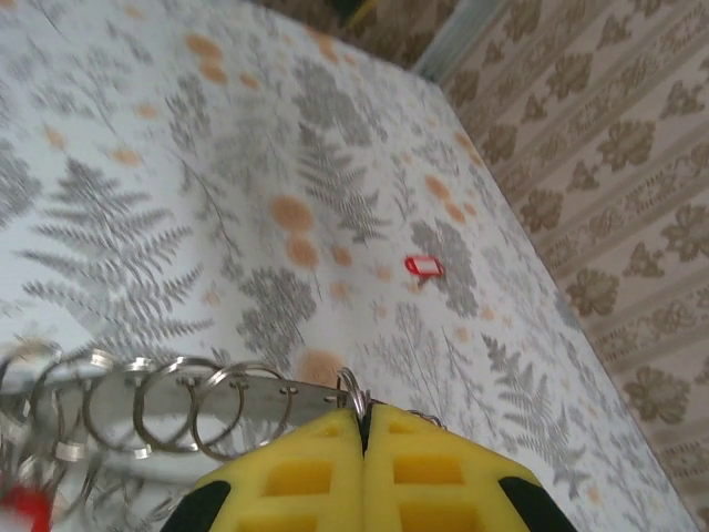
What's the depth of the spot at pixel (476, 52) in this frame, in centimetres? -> approx. 75.8 centimetres
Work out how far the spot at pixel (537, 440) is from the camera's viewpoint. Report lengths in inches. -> approx. 15.0 inches
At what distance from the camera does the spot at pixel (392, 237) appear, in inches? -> approx. 17.0 inches
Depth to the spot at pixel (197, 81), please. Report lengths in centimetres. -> approx. 40.5 centimetres
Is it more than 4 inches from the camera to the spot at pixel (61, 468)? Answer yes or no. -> yes
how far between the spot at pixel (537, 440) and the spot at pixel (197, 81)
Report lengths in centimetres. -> approx. 45.3 centimetres
